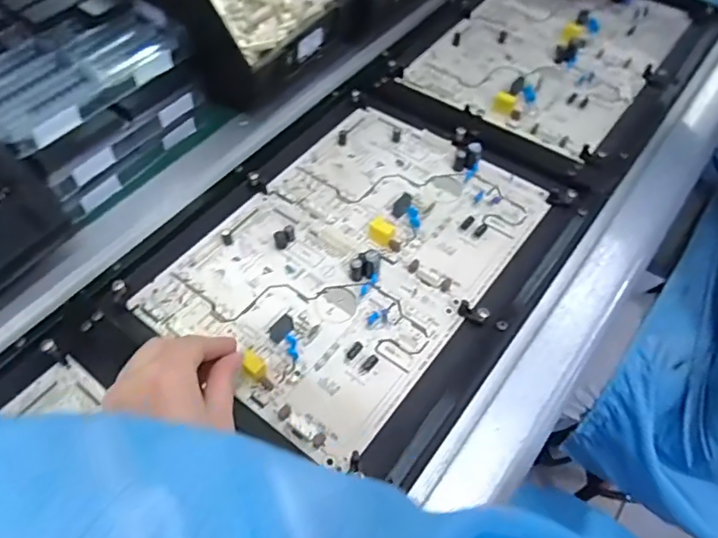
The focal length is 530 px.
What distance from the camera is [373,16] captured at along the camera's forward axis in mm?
516

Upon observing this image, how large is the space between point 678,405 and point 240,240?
473 millimetres

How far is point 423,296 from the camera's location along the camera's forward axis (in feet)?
1.274

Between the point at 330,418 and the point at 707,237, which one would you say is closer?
the point at 330,418

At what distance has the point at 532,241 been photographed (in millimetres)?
415

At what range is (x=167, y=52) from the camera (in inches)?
16.33

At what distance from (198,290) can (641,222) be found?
0.343 m

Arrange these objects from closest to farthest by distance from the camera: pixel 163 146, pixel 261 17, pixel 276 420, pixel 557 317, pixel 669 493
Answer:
pixel 276 420 < pixel 557 317 < pixel 163 146 < pixel 261 17 < pixel 669 493

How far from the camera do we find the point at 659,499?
0.589 metres

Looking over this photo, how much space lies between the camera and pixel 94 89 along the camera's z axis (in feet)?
1.290

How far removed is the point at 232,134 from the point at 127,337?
8.18 inches

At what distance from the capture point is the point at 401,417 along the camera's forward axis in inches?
13.18

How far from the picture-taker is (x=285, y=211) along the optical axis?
1.428 ft

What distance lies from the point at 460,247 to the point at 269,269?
0.148m

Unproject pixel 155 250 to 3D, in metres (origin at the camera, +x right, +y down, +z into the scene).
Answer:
(-0.159, -0.014, 0.409)

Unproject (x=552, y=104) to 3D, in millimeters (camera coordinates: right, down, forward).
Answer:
(182, -156, 512)

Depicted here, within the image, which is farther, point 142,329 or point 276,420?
point 142,329

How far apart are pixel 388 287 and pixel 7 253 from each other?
26.2 centimetres

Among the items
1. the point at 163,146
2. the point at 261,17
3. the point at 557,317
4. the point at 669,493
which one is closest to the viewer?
the point at 557,317

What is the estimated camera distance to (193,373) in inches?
10.30

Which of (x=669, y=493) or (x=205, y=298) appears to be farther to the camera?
(x=669, y=493)

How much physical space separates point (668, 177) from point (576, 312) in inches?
6.22

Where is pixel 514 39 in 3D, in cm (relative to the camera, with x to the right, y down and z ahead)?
(16.4, -24.3, 57.4)
